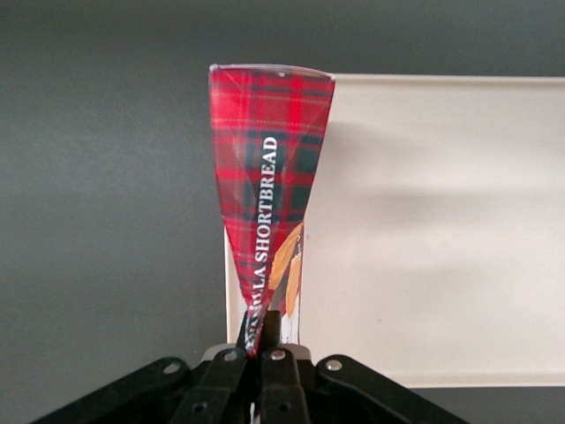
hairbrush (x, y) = Not found
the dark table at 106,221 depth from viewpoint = 282 mm
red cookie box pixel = 270,194
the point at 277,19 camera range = 259 mm
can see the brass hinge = Nope
